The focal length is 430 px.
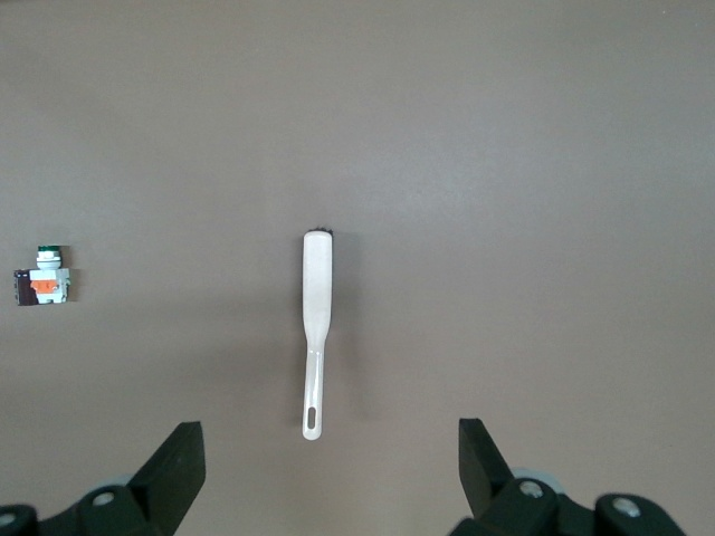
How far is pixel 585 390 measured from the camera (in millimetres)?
645

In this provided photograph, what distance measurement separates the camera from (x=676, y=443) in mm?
653

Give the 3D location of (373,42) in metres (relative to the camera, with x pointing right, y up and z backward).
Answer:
(0.018, 0.314, -0.594)

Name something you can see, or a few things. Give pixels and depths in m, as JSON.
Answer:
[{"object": "cylinder", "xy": [20, 288], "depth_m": 0.622}, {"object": "block", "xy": [46, 280], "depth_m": 0.615}]

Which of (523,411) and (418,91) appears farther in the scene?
(523,411)

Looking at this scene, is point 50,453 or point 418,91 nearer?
point 418,91

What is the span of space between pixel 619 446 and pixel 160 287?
0.734 meters

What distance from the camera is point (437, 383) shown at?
647mm

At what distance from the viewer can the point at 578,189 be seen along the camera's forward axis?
2.011 ft

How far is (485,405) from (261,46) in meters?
0.612

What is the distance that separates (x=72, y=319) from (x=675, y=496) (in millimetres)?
960

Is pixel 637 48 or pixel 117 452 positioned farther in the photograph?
pixel 117 452

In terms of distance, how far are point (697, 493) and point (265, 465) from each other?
667 millimetres

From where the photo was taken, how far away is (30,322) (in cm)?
64.4

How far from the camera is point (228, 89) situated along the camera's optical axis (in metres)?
0.603

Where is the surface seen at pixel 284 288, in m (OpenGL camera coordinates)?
(-0.112, -0.028, -0.636)

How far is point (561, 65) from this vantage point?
59.4 cm

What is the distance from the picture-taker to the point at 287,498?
2.198 ft
